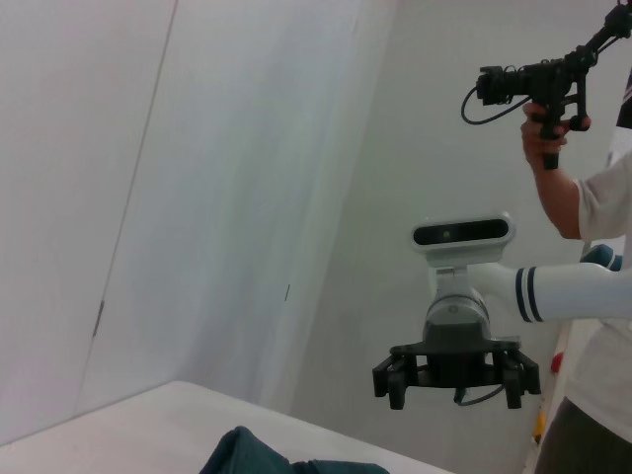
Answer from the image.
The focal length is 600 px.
Is the camera more than 30 cm away from pixel (94, 277)? Yes or no?
Yes.

I want to know how far pixel (402, 77) is from the camera. Tell me briefly.
In this image, the depth of pixel (402, 77) is roughly 166.7 cm.

Camera-to-pixel (32, 100) range? Tell me briefly.
The distance from the camera to pixel (32, 100) is 51.7 cm.

Tell me the distance between pixel (340, 150) and pixel (112, 80). Tell me briefly.
The vector from pixel (340, 150) to pixel (112, 80) has a length of 91.5 cm.

Depth of pixel (112, 80) from the viewer? Tell me briefly.
From where the picture was taken, pixel (112, 80) is about 60.7 cm away.

